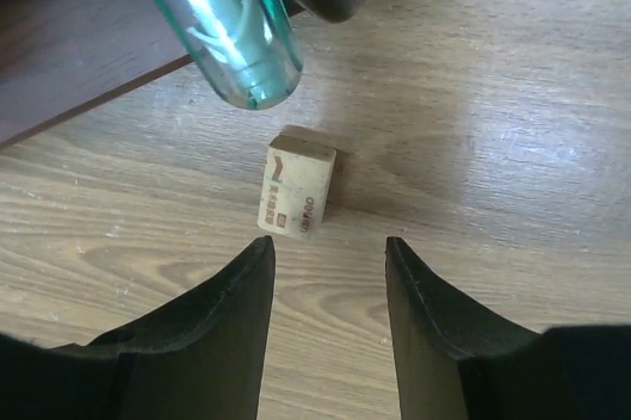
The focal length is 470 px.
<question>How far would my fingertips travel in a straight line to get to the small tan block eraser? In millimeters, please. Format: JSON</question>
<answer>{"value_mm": 29}</answer>
